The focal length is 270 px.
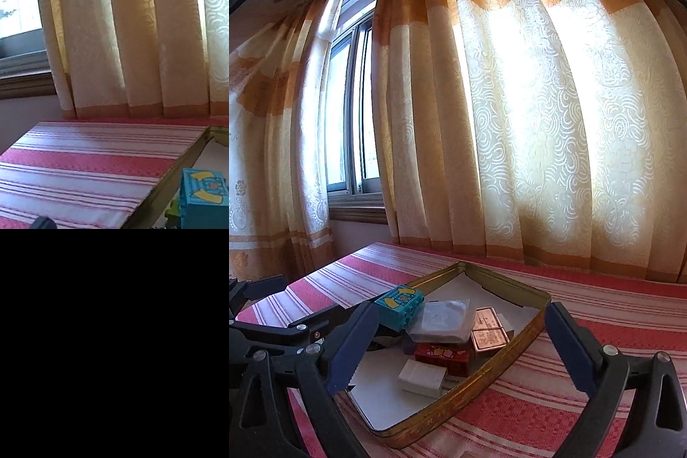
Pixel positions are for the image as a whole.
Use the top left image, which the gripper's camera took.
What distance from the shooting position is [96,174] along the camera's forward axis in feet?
1.26

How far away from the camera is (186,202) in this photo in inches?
7.49

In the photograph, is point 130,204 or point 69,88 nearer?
point 130,204

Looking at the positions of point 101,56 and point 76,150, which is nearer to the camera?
point 76,150

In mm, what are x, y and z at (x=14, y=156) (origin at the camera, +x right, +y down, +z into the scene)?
(-193, 75, 474)

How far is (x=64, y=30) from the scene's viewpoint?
52.6 centimetres

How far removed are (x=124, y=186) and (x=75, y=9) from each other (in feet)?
1.11

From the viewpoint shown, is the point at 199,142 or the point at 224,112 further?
the point at 224,112

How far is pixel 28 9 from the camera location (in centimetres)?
73.7

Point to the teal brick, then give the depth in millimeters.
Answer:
[207, 204], 182 millimeters

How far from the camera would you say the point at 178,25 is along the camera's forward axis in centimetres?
43.2

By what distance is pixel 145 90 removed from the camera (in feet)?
1.68

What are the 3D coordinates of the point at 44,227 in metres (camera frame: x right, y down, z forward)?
(-0.029, 0.043, 0.096)

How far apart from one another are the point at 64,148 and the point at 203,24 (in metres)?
0.33

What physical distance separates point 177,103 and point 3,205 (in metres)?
0.36

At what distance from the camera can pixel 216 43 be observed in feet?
1.38

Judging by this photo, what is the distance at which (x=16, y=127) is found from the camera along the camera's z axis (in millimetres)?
722

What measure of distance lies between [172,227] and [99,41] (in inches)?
14.90
